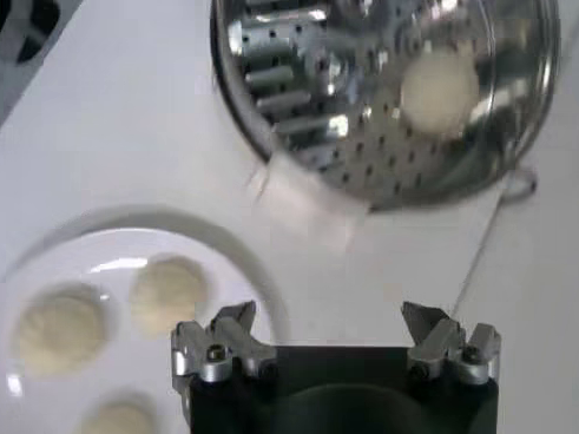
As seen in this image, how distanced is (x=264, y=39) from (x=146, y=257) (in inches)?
10.21

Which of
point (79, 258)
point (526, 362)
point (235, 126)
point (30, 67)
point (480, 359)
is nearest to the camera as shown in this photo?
point (480, 359)

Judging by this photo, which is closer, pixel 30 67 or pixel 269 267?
pixel 269 267

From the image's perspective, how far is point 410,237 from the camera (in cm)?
51.2

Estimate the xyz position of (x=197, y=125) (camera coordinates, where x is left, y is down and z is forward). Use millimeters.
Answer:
(108, -108, 463)

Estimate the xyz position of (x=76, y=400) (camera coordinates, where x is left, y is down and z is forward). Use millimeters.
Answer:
(227, 196, 422)

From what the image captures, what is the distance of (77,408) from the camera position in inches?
16.61

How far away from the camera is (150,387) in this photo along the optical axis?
43.9 cm

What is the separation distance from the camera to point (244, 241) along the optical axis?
46.8cm

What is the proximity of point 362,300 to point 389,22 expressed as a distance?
32.4cm

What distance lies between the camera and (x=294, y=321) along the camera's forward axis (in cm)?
47.3

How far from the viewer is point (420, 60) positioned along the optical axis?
0.38 meters

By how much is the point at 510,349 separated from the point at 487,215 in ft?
0.63

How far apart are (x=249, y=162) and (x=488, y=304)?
0.38 meters

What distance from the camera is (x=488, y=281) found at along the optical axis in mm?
526

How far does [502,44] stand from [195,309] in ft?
1.42

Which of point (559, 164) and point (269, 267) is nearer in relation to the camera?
point (269, 267)

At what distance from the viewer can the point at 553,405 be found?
0.54 m

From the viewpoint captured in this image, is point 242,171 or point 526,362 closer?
point 242,171

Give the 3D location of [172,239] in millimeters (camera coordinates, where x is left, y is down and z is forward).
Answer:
(129, 26, 435)

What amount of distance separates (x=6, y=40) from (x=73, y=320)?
74.6 centimetres

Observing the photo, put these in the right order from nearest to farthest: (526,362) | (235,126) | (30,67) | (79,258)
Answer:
1. (79,258)
2. (235,126)
3. (526,362)
4. (30,67)

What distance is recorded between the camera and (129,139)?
0.45 meters
